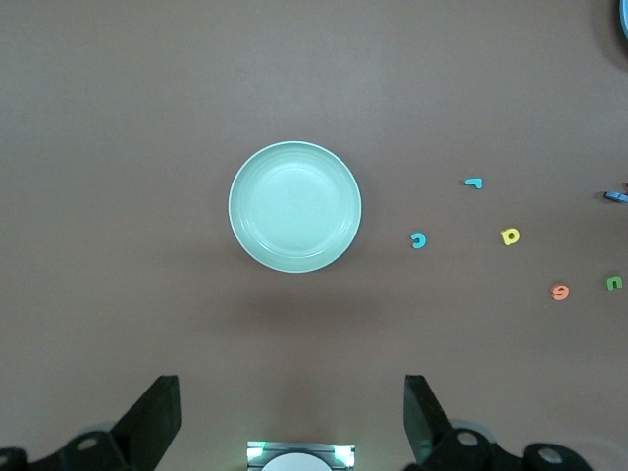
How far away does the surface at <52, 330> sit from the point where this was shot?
Roughly 0.634 metres
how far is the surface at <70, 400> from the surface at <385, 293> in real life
Roughly 0.581 metres
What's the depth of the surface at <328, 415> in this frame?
Roughly 0.672 metres
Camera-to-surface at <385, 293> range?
Roughly 0.625 metres
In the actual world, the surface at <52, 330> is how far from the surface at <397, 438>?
Roughly 0.629 metres
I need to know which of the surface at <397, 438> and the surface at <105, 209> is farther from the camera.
The surface at <397, 438>
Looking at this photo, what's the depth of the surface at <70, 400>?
Roughly 0.663 metres
